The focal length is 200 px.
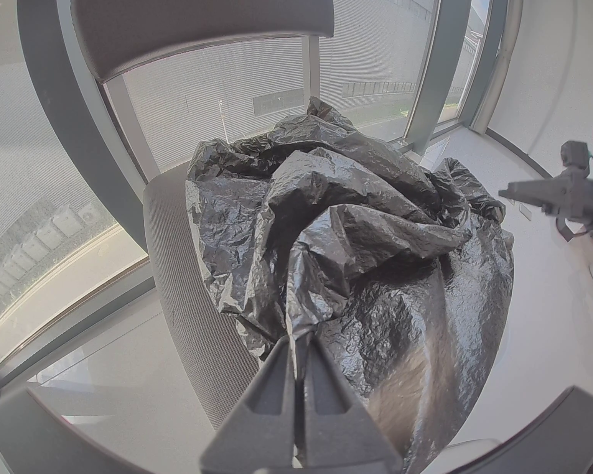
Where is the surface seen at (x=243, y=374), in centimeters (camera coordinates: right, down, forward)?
(-3.7, 9.6, 12.0)

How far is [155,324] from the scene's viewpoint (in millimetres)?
559

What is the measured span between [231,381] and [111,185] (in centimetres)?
36.1

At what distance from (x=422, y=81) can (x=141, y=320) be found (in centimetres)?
181.8

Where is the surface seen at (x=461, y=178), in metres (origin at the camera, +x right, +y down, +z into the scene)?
(0.209, -0.073, 0.203)

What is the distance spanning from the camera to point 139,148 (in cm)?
23.2

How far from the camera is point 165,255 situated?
18.0 cm

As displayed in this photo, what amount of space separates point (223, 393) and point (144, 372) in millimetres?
650

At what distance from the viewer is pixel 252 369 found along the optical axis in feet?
0.400

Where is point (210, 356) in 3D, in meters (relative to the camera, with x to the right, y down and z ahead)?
(-0.063, 0.087, 0.126)

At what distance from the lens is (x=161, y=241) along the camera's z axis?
192 mm

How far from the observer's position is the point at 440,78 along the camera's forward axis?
0.788 meters

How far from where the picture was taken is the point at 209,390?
0.113 meters

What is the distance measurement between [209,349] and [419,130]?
58.74 inches

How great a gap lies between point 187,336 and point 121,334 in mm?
716

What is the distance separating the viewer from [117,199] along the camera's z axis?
0.280m

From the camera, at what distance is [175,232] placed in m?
0.196
